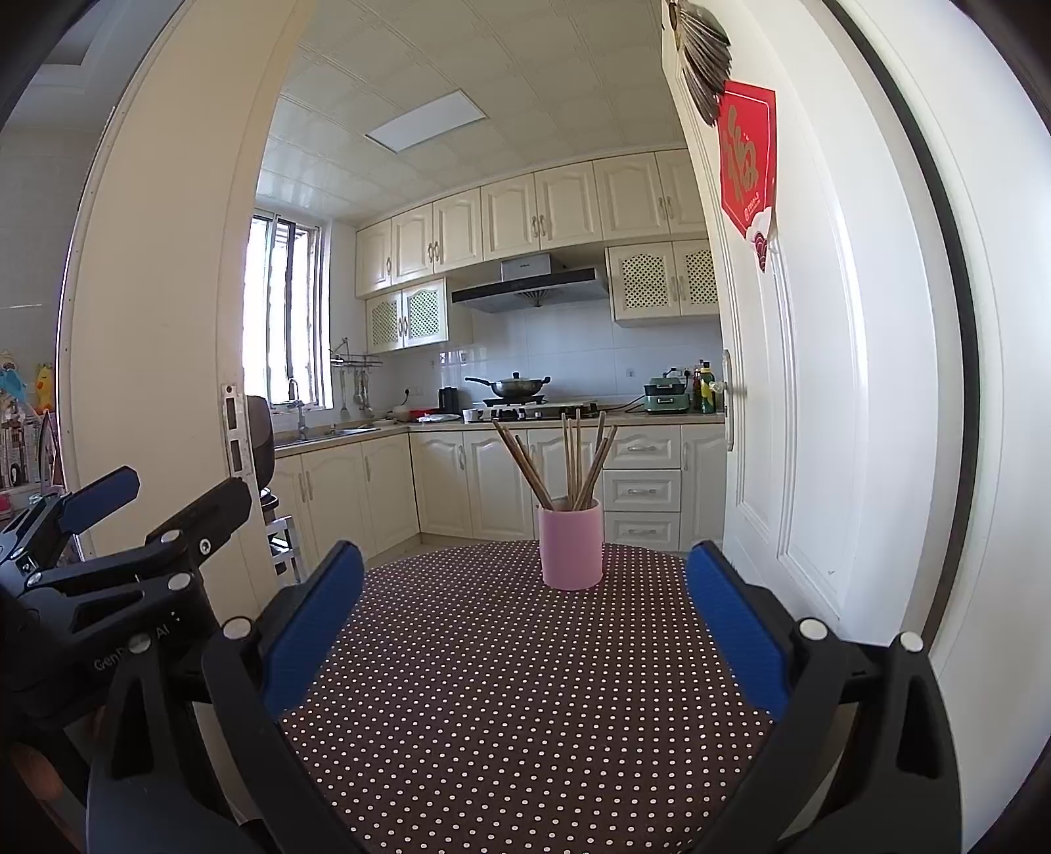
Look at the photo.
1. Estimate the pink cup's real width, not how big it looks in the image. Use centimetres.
7.8 centimeters
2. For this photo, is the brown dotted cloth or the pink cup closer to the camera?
the brown dotted cloth
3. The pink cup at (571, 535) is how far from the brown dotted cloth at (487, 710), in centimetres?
24.2 centimeters
